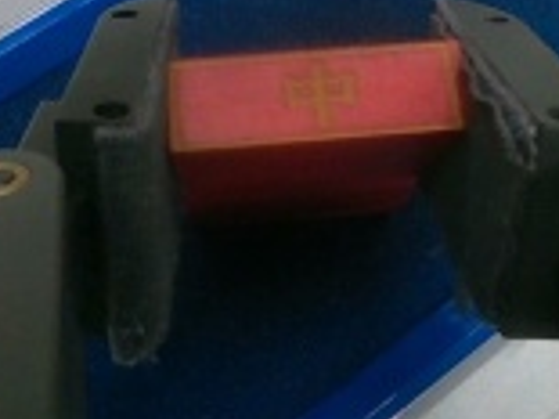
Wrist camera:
Is pixel (304, 258) nearer to the camera than pixel (142, 55), or the other way round?
pixel (142, 55)

How far does the camera sit from pixel (218, 102) in cm? Roughly is fine.
8

Find the real distance, not the image one, between pixel (59, 287) and pixel (142, 55). I need it in cm. Roughly is fine.
3

Please give distance of pixel (301, 84) from pixel (304, 258). I need it in cm. Roughly is fine.
5

What's the range from the camera to pixel (301, 84) in cm? Roughly is fine.
8

Would you say pixel (59, 287) lies more than 10 centimeters from where the camera is? (Y/N)
N

